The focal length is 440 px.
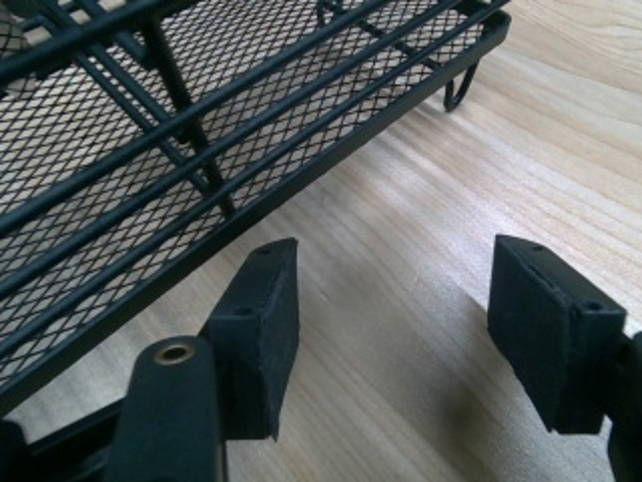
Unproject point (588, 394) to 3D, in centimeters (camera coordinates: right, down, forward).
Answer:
(4.0, 2.3, 6.1)

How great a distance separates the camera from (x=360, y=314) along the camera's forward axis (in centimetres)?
10.8

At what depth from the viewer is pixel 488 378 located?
0.318ft

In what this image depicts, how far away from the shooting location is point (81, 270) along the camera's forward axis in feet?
0.384

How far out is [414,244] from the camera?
0.117 meters

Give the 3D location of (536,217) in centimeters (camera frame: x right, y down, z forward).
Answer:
(6.1, -0.7, 11.8)

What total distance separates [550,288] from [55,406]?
0.350ft

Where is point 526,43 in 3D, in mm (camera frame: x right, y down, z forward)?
(78, -75, 158)

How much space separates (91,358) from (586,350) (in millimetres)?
105

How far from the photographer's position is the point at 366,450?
0.302 ft

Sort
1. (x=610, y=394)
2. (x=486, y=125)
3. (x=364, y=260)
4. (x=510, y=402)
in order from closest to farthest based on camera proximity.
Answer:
(x=610, y=394), (x=510, y=402), (x=364, y=260), (x=486, y=125)

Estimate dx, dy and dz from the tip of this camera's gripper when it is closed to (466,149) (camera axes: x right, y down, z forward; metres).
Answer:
(0.027, -0.037, 0.022)

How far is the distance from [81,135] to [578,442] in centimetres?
16.7

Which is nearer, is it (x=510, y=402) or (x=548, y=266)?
(x=548, y=266)

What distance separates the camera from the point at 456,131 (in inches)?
5.42

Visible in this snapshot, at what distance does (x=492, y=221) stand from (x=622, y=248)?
0.035 meters

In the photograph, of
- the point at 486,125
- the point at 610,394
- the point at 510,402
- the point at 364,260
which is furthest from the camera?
the point at 486,125

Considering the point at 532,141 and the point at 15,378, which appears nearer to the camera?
the point at 15,378

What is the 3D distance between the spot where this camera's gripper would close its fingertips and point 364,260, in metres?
0.009

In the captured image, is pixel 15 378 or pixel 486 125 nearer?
pixel 15 378

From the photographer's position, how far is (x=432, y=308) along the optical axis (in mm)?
107

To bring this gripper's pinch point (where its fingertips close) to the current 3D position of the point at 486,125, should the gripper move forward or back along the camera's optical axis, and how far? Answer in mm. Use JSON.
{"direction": "forward", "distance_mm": 27}

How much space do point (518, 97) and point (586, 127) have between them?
24 mm

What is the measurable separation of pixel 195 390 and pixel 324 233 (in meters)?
0.075

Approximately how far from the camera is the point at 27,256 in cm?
12.1

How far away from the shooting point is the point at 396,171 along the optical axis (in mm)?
131

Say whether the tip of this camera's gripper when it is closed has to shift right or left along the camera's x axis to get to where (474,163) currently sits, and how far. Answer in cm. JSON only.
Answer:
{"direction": "right", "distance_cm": 2.9}
